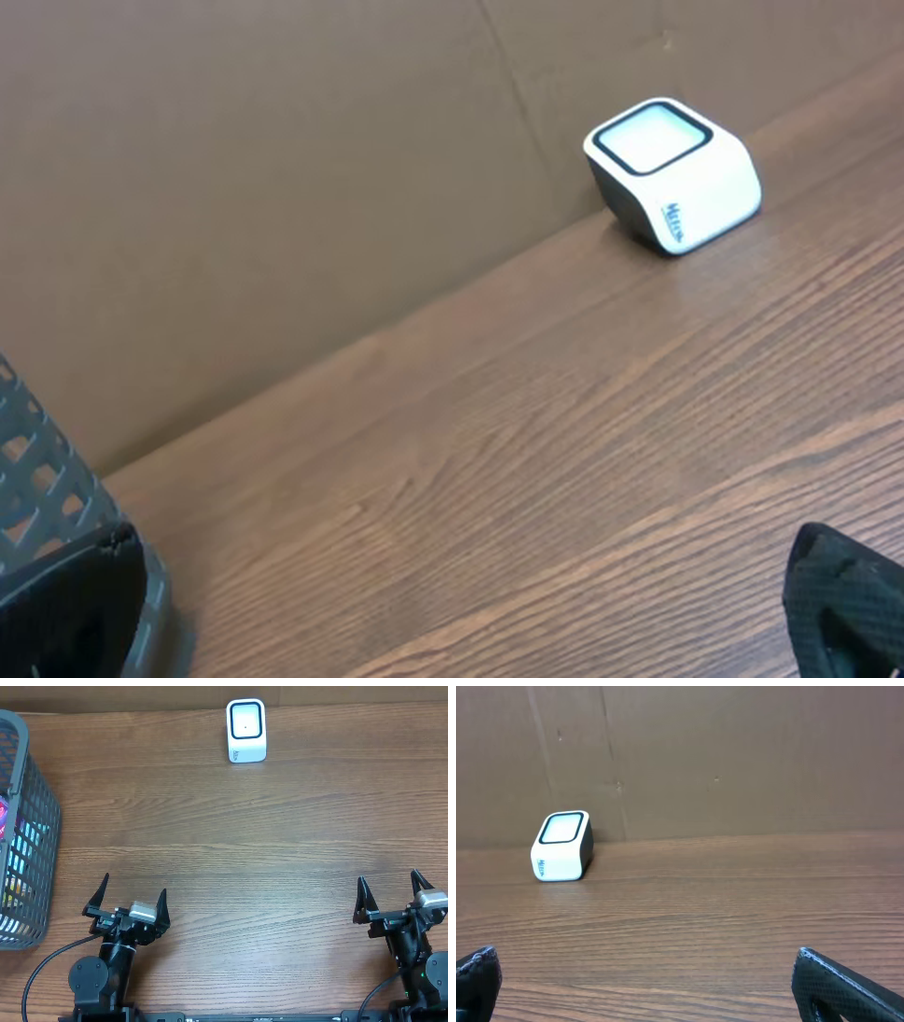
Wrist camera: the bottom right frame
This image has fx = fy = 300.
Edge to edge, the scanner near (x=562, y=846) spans 10.8 centimeters.
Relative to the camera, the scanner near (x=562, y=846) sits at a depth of 51.2 centimeters.
